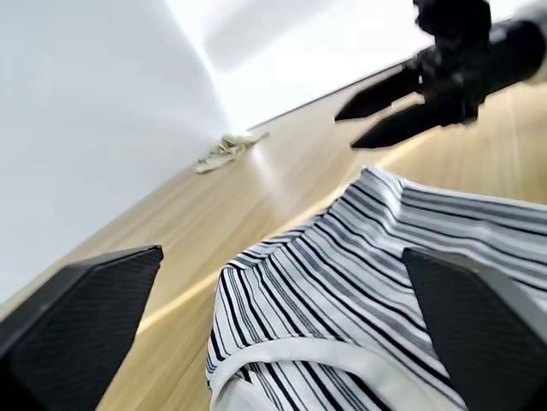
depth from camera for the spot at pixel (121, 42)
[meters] 0.74
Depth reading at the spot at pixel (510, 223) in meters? 0.18
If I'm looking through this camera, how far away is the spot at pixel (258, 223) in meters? 0.37
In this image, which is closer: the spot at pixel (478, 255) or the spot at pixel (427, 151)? spot at pixel (478, 255)
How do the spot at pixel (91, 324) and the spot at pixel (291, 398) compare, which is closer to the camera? spot at pixel (91, 324)
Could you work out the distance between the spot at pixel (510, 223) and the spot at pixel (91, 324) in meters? 0.24
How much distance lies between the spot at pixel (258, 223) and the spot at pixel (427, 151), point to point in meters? 0.24
